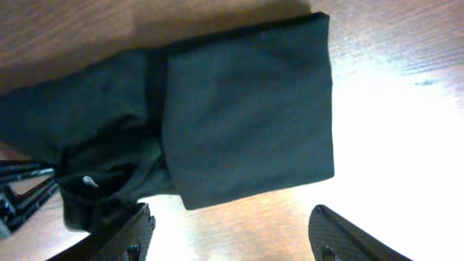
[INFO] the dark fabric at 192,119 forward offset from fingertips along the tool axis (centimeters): 12.7
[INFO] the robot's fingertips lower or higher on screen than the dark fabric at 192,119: lower
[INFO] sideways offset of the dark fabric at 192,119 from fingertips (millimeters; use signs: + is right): -35
